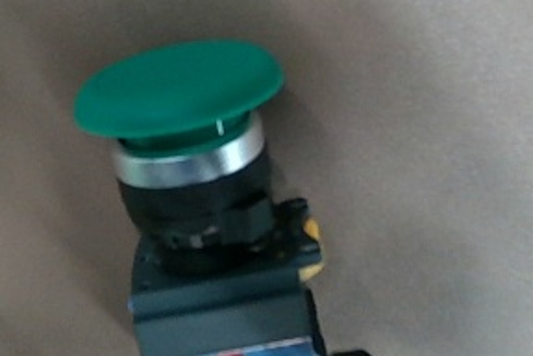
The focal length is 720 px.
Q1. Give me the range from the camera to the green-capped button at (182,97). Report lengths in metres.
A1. The depth is 0.131 m.

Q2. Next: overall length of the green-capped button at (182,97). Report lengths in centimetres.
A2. Around 3.9 cm, longest side.

